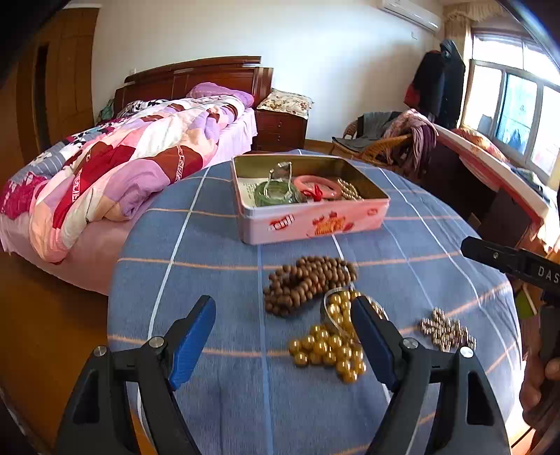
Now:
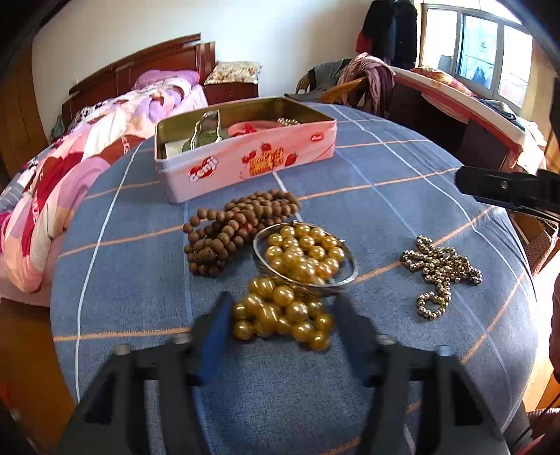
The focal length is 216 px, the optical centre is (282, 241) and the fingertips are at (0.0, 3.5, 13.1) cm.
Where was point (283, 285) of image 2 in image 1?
[336, 334]
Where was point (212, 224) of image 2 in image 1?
[290, 277]
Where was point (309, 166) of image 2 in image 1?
[361, 234]
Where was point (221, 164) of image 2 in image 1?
[295, 222]
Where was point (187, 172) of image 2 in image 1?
[268, 223]
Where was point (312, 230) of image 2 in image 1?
[362, 297]
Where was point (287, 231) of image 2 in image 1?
[345, 295]
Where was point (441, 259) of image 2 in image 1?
[448, 328]
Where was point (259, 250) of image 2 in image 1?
[326, 308]
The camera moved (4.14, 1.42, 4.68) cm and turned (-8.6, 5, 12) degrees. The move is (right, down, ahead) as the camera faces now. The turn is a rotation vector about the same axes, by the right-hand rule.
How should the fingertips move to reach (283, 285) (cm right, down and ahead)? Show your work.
In image 1: (336, 334)
Lens distortion: too large to triangulate
Depth ≈ 11.1 cm
Right of the camera = (x - centre x) · depth / focal length = (283 - 282) · 11.1 / 216 = 0.1 cm
Down from the camera = (y - centre y) · depth / focal length = (285 - 241) · 11.1 / 216 = 2.3 cm
From the fingertips = (right, down, depth) - fingertips = (0.1, 2.3, 11.1) - (0.0, 3.5, 13.1) = (0.1, -1.2, -2.0) cm
Would the fingertips close on that exact spot? maybe
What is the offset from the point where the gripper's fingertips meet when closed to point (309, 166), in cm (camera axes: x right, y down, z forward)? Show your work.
In image 1: (361, 234)
Lens distortion: too large to triangulate
Depth ≈ 22.5 cm
Right of the camera ≈ 3.0 cm
Down from the camera ≈ -8.2 cm
From the fingertips = (right, down, depth) - fingertips = (3.0, -8.2, 22.5) - (0.0, 3.5, 13.1) = (3.0, -11.7, 9.4) cm
Would the fingertips close on that exact spot? no
